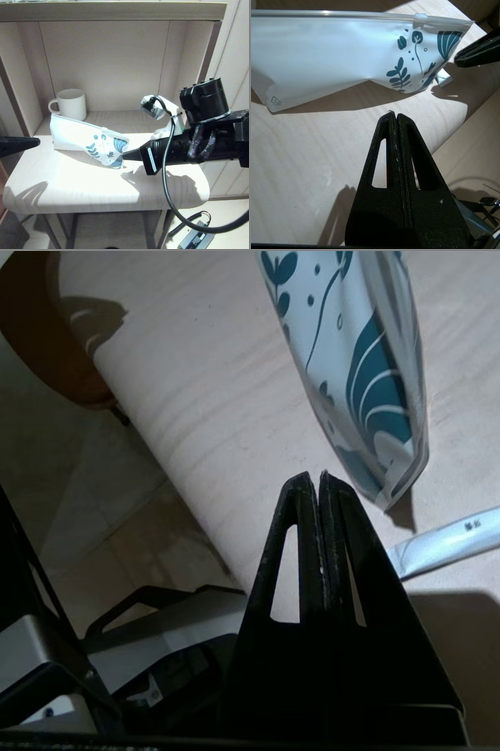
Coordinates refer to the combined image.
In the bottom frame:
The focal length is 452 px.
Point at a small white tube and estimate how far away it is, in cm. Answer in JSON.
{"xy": [484, 529], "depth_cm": 15.4}
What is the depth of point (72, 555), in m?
1.105
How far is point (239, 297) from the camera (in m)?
0.231
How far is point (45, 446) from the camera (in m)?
1.230
